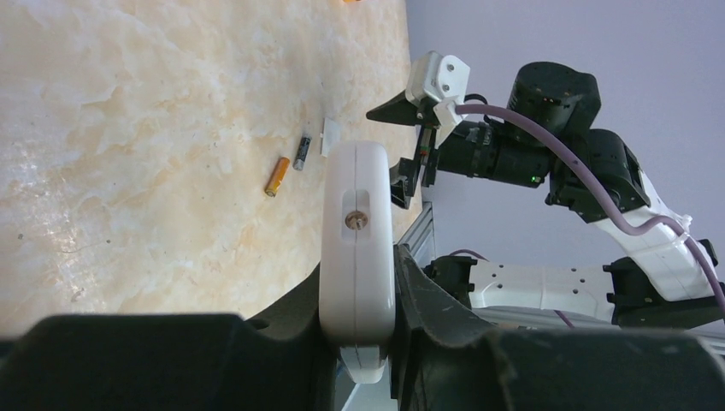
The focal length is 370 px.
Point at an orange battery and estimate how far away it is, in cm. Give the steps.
Pixel: (283, 163)
Opposite edges: (268, 196), (286, 157)
Span in pixels = √((286 − 268)² + (196 − 157)²) = 43 px
True span ≈ 4.4 cm
Depth = focal length × true span ÷ span in pixels = 370 × 4.4 ÷ 43 = 37.9 cm
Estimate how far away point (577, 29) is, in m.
0.685
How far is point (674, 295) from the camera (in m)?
0.434
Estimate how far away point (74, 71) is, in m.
0.209
